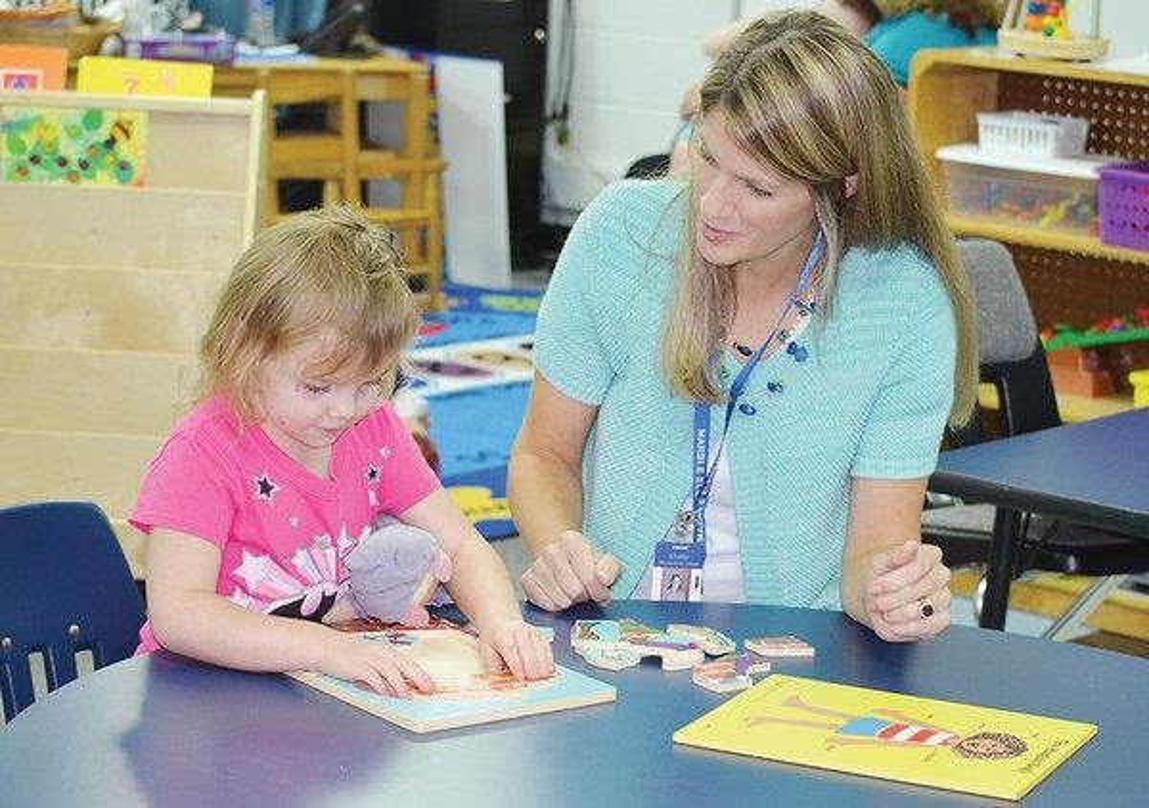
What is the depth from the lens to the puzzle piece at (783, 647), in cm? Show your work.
Edges: (744, 647), (813, 646)
True span parallel to the image plane ≈ 6.4 cm
Apparent span = √((813 - 744)² + (647 - 646)²) = 69 px
Focal length ≈ 2000 px
Depth = focal length × true span / apparent span = 2000 × 6.4 / 69 = 185.5 cm
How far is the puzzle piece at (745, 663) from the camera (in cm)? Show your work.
Edges: (713, 660), (769, 672)
True span parallel to the image plane ≈ 5.2 cm
Apparent span = √((769 - 713)² + (672 - 660)²) = 57 px
Depth = focal length × true span / apparent span = 2000 × 5.2 / 57 = 182.5 cm
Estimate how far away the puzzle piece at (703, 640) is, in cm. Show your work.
Edges: (673, 623), (730, 654)
True span parallel to the image plane ≈ 6.1 cm
Apparent span = √((730 - 673)² + (654 - 623)²) = 65 px
Depth = focal length × true span / apparent span = 2000 × 6.1 / 65 = 187.7 cm
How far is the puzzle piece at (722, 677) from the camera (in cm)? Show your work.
Edges: (692, 675), (753, 681)
True span parallel to the image plane ≈ 5.5 cm
Apparent span = √((753 - 692)² + (681 - 675)²) = 61 px
Depth = focal length × true span / apparent span = 2000 × 5.5 / 61 = 180.3 cm
